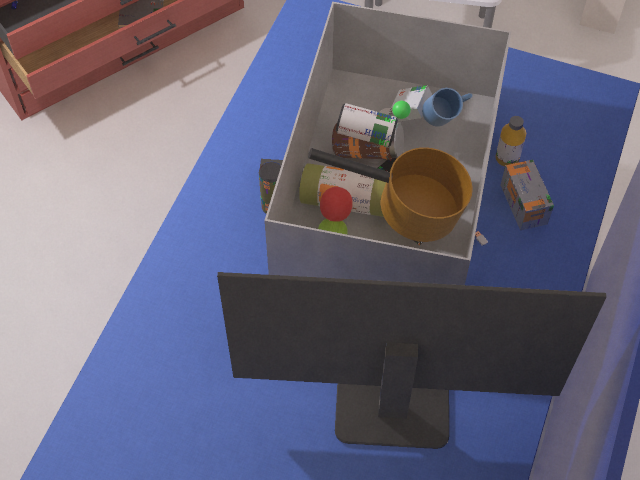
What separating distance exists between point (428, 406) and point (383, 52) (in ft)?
2.799

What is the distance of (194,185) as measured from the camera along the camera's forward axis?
7.615 feet

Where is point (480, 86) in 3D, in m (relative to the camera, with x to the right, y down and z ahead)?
(0.375, -0.359, 2.436)

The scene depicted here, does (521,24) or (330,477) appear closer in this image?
(330,477)

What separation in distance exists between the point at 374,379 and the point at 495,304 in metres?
0.356

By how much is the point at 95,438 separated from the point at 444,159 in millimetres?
888

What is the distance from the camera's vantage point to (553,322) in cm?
170.8

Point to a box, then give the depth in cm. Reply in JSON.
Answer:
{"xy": [526, 195], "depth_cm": 221.7}

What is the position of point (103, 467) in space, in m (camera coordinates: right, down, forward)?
(-0.409, 0.430, 1.970)

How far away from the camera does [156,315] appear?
2.145 metres

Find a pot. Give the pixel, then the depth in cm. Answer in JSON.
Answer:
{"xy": [419, 188], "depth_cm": 218.1}

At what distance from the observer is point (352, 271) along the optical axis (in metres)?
2.092

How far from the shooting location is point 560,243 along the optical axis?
2241mm

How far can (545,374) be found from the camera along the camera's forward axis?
1.873 m

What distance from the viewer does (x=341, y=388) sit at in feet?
6.718

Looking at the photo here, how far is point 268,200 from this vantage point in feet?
7.301

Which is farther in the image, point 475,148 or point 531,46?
point 531,46

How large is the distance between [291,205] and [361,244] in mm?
324

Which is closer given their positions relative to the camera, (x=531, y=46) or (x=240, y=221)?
(x=240, y=221)
